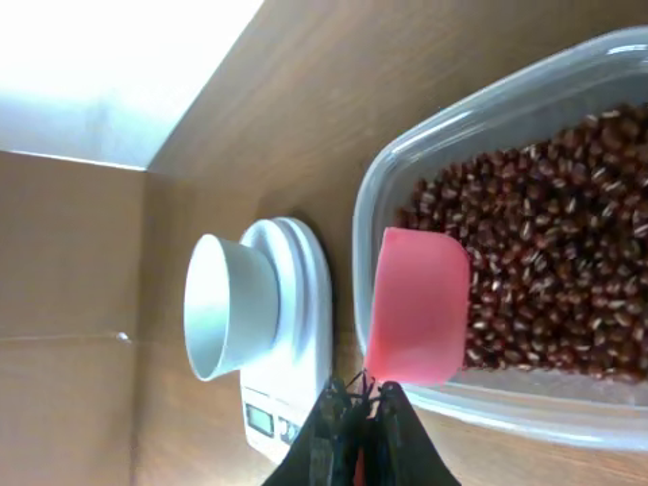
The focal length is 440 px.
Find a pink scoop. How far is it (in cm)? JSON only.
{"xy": [416, 351], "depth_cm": 10.7}
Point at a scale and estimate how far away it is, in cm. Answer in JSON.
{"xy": [284, 378], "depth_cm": 37.2}
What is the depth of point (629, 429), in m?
0.117
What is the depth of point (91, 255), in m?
1.022
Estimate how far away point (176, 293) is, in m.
0.773
